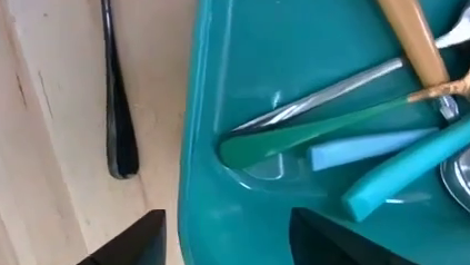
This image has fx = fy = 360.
For a person standing where the camera is and facing the same way, which hand, right or left, is nearer to the orange handle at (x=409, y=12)?
A: left
B: right
B
With 12 o'clock as straight ahead, which is closer to the direction of the orange handle for a viewer in front of the camera looking back at it: 9 o'clock or 3 o'clock?
A: 3 o'clock
B: 9 o'clock
B
